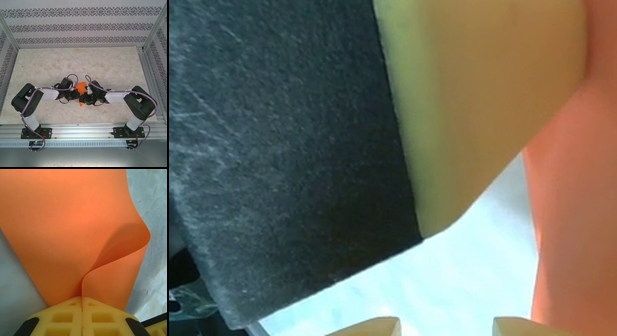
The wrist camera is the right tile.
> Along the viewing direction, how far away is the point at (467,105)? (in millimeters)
73 mm
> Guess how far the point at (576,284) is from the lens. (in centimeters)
10.4 cm
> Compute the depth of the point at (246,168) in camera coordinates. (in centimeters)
6.3 cm
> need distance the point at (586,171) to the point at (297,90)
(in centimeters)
5.7 cm
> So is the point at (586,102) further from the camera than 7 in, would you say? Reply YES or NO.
NO
